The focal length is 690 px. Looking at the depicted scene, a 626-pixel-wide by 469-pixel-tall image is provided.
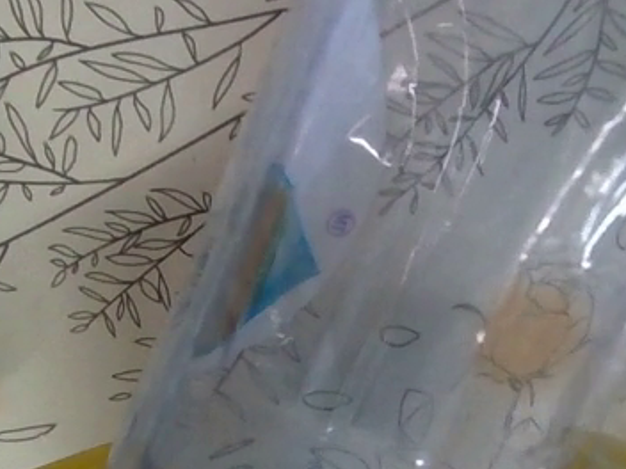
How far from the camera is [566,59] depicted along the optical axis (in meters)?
0.097

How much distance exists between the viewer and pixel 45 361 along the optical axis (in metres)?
0.110

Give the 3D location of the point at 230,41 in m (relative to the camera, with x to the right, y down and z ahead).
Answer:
(-0.012, -0.027, 0.098)

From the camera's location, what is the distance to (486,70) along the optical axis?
9.8 centimetres

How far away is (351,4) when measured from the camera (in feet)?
0.314

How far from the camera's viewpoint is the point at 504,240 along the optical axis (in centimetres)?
10.4

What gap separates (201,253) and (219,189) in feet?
0.034

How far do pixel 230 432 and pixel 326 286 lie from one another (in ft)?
0.095

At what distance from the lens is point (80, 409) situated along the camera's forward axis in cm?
11.2

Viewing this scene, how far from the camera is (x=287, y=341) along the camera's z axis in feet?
0.356

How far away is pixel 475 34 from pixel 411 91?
1.2 centimetres

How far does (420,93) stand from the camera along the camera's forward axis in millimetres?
99

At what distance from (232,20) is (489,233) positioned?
0.160 ft

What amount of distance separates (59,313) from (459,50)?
72 millimetres

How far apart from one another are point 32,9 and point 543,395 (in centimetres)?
9.6

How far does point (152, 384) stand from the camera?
11.1cm

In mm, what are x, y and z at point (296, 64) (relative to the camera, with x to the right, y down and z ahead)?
(-2, -24, 98)

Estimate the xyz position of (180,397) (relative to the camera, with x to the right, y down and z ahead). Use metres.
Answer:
(-0.021, 0.026, 0.111)
